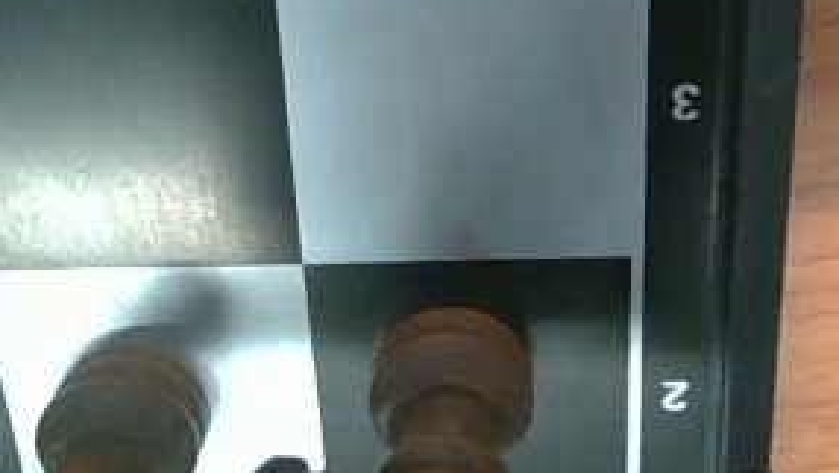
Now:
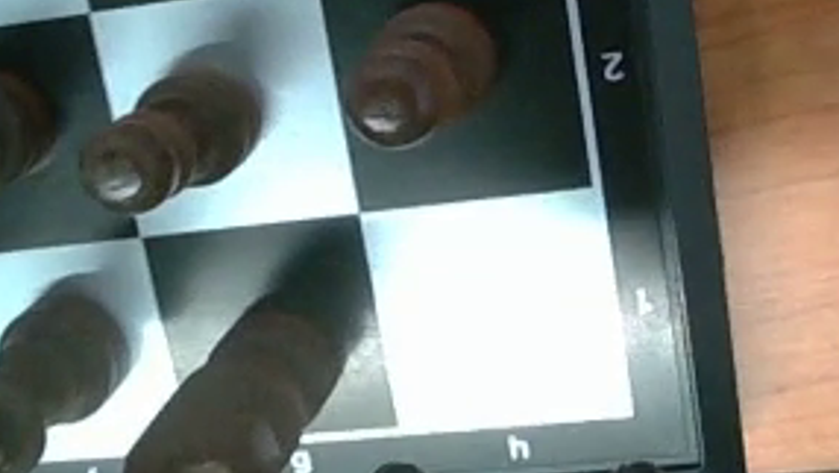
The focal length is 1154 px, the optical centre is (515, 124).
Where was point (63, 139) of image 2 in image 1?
out of view
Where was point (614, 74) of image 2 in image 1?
[675, 404]
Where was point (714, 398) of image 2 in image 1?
out of view
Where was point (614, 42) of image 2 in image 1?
[681, 370]
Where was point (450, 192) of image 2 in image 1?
out of view
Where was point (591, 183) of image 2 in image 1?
out of view
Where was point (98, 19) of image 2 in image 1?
out of view
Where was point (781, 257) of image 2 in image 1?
out of view
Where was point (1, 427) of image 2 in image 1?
out of view
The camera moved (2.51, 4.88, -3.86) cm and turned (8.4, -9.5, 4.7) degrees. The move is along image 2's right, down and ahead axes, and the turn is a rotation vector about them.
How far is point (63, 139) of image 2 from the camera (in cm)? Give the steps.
Match in image 1: out of view, so can't triangulate
Estimated depth ≈ 15.6 cm
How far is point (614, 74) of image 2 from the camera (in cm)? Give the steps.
Match in image 1: (675, 404)
Lens distortion: small
Without the rotation = (675, 404) rotated by (-8.4, 9.5, -4.7) degrees = (922, 583)
Parallax in y = 583 - 74 = 509 px
Pixels from centre = 583 - 124 = 459 px
Depth = (focal length × move down - pixels from centre × move ahead) / parallax = (1154 × 4.88 - 459 × (-3.86)) / 509 = (5631.52 - (-1771.74)) / 509 = 7403.26 / 509 = 14.5 cm
